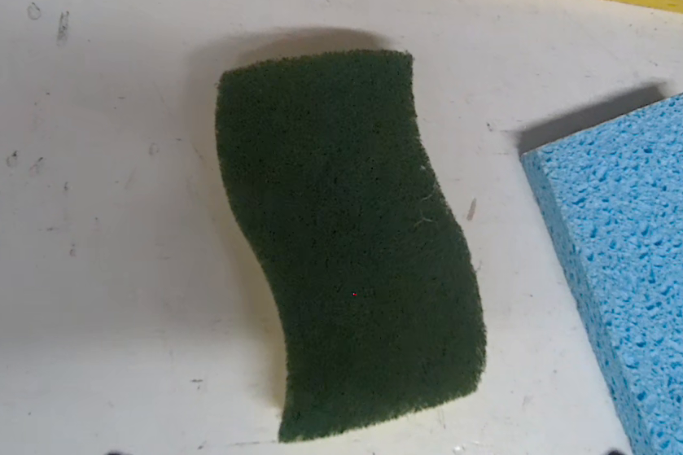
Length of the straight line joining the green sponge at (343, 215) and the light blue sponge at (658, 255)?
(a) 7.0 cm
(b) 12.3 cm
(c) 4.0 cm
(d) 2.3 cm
b
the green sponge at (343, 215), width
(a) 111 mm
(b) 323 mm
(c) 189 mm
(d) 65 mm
d
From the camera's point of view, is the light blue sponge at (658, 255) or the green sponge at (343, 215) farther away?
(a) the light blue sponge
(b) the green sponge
a
